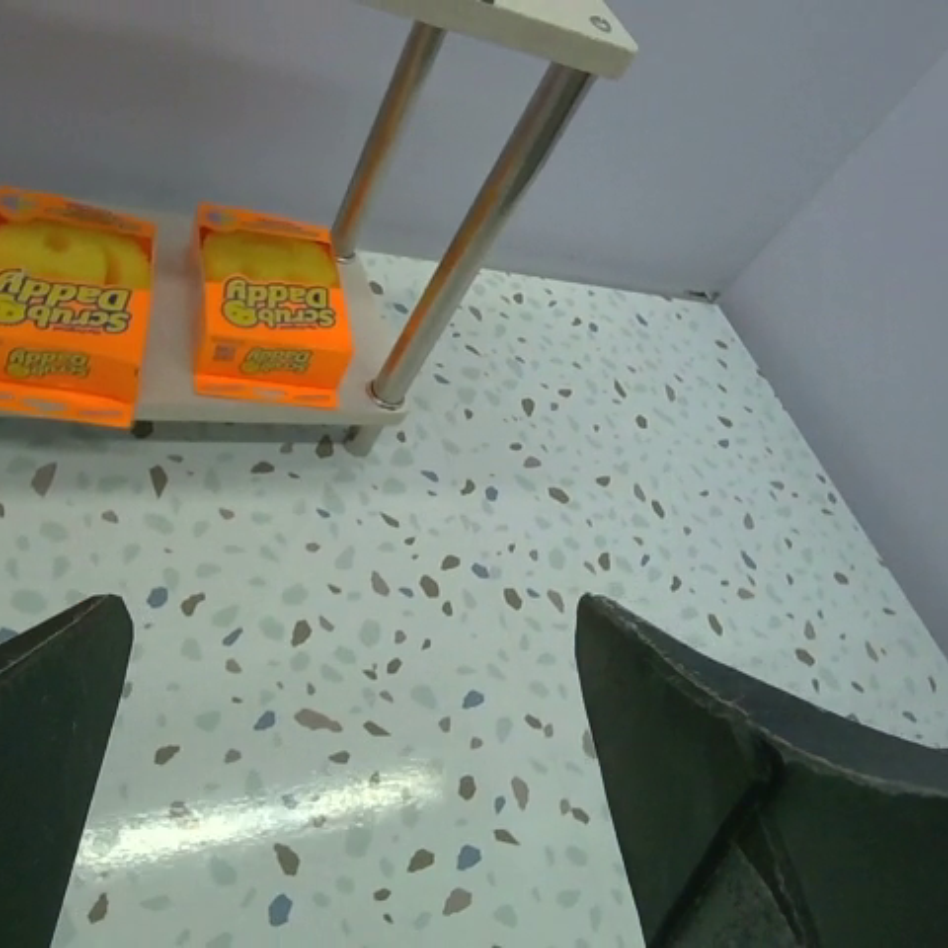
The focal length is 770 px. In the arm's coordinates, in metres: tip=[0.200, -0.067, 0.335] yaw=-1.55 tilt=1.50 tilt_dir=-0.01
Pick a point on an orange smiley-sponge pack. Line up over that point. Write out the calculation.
Orange smiley-sponge pack: pixel (52, 315)
Spot straight below the gripper: (142, 892)
Gap right in the picture ≈ -0.115 m
Gap up in the picture ≈ 0.280 m
Picture right, in the arm's axes = (cos(yaw), sin(yaw)) = (cos(-1.55), sin(-1.55)) = (0.021, -1.000)
Picture up, in the arm's axes = (-sin(yaw), cos(yaw)) = (1.000, 0.021)
Move = gap right × picture right + gap up × picture up = -0.115 × (0.021, -1.000) + 0.280 × (1.000, 0.021) = (0.278, 0.121) m
New position = tip + move = (0.200, -0.067) + (0.278, 0.121) = (0.478, 0.054) m
Length of the move = √(0.278² + 0.121²) = 0.303 m
Lined up before moving (within 0.02 m)? 0.303 ≥ 0.02, so no
